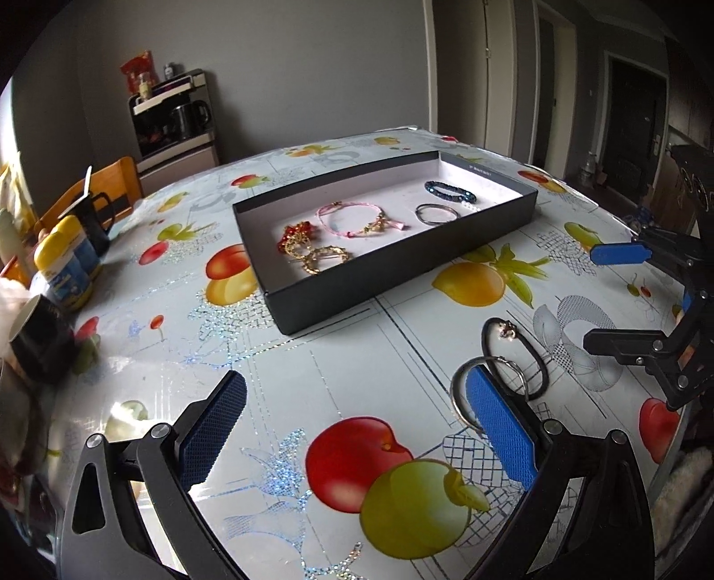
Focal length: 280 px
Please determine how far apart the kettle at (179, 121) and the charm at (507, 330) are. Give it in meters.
~1.370m.
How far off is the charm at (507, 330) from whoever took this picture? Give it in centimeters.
~16.3cm.
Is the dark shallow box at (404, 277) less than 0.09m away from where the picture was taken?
No.
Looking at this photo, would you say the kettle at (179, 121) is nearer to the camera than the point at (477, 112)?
Yes.
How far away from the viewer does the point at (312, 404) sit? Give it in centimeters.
~14.5cm.
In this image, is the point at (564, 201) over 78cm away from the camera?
No.
